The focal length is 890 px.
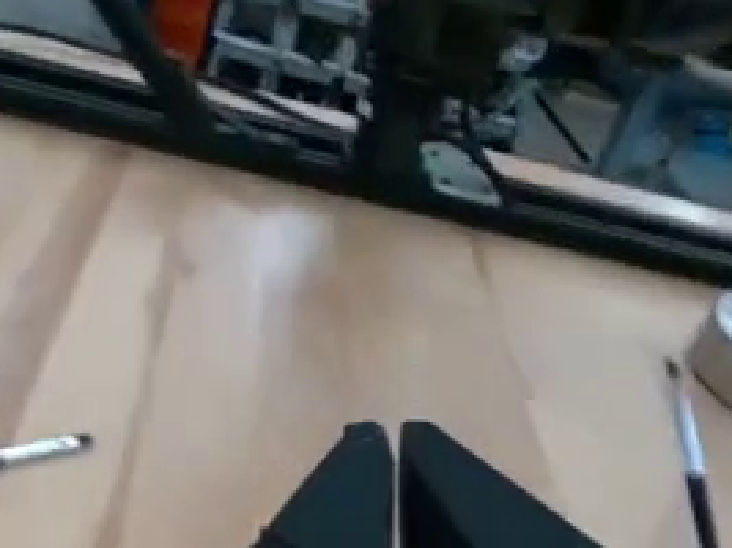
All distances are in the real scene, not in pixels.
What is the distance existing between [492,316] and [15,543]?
32.0 cm

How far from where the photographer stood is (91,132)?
1.928 ft

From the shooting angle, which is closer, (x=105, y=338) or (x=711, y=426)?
(x=105, y=338)

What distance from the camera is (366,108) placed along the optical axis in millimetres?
622

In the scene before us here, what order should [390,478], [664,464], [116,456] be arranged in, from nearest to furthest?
1. [390,478]
2. [116,456]
3. [664,464]

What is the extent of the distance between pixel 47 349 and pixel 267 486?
0.116 meters

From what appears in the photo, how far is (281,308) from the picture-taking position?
467 mm

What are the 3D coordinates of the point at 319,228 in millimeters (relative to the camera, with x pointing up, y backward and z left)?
(28, -566, 31)

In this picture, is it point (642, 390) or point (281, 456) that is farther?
point (642, 390)

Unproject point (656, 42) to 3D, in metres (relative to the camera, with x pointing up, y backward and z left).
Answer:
(0.074, -0.293, -0.092)

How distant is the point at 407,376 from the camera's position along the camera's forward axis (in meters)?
0.445

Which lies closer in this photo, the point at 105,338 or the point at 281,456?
the point at 281,456

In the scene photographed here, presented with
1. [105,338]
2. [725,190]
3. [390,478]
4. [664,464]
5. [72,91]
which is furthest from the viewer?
[725,190]

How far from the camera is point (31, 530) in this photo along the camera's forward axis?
0.949ft

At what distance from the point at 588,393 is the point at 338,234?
182mm

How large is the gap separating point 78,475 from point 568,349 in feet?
1.004

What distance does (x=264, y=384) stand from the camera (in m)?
0.403

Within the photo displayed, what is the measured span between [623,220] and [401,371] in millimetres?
328

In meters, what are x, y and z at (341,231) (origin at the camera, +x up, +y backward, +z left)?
(0.027, -0.572, 0.017)

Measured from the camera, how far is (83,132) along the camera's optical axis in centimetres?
58.7

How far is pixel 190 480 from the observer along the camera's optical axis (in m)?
0.333

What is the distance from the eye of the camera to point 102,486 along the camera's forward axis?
31.7 cm

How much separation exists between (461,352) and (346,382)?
0.085 metres
